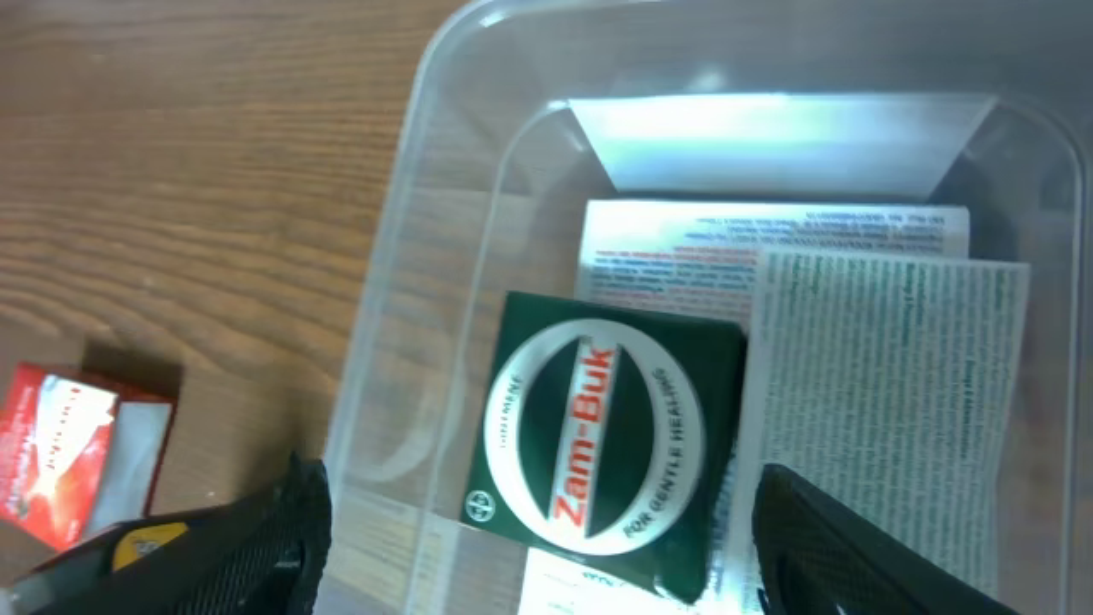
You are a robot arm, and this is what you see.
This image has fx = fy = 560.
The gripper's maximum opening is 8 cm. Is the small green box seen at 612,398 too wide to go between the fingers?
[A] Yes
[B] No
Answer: B
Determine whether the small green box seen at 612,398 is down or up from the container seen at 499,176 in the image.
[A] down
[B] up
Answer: A
